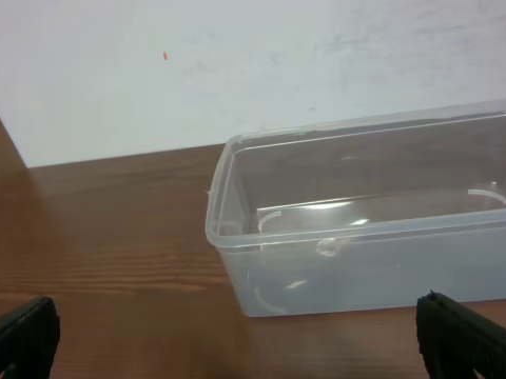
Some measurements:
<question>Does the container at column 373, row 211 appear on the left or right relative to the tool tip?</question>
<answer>right</answer>
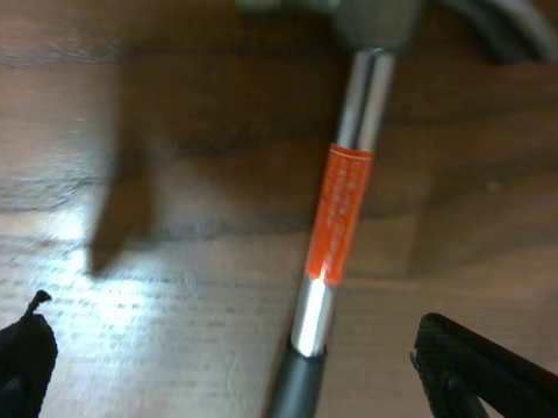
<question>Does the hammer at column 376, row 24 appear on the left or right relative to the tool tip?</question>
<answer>right</answer>
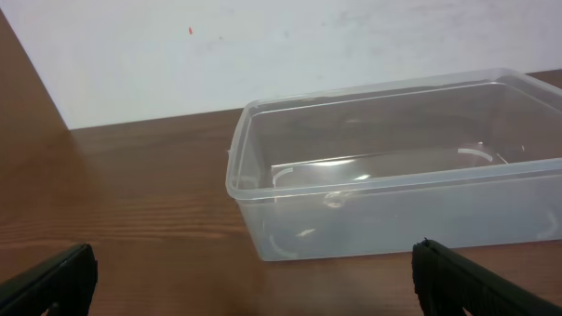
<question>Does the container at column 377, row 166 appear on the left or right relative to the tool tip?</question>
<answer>right</answer>
